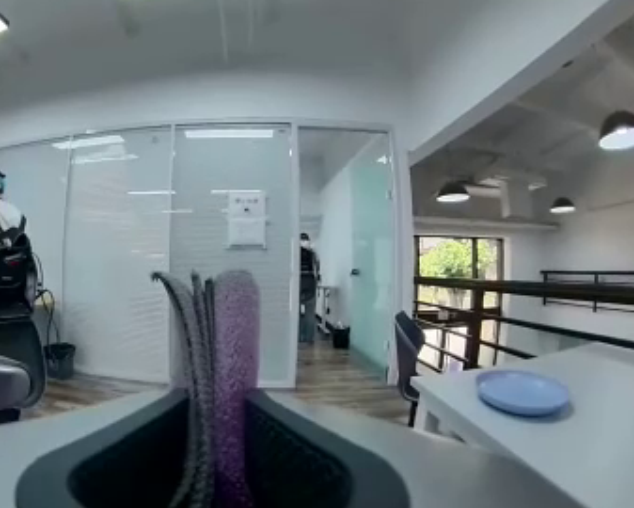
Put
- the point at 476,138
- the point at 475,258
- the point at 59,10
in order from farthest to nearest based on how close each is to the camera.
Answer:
the point at 475,258
the point at 476,138
the point at 59,10

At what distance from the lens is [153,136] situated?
220.2 centimetres

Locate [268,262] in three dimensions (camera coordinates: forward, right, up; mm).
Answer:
(2445, -414, -74)

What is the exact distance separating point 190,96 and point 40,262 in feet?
7.35

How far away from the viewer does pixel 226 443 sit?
9.6 cm

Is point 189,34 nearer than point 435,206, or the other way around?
point 189,34

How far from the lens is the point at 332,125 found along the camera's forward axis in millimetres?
2585

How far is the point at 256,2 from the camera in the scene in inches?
89.97

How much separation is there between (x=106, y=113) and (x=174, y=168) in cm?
99.0

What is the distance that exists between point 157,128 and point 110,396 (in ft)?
7.99

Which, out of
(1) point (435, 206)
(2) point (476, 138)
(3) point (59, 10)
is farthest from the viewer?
(1) point (435, 206)

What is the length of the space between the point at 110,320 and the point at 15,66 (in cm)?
345.8

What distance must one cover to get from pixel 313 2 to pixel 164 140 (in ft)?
6.92

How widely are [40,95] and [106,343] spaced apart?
2891 millimetres

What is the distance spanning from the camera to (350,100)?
264.9 centimetres

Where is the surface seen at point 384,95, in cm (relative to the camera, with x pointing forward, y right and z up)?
(273.3, 74.5, 155.6)

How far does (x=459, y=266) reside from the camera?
23.021 ft

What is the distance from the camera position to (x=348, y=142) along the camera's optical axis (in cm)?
298.0

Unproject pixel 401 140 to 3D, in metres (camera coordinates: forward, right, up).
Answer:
(2.755, 0.856, 1.080)

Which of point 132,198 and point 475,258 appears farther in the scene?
point 475,258

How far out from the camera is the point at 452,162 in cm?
591.6

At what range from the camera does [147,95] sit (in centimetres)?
219.5

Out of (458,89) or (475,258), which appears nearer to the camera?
(458,89)
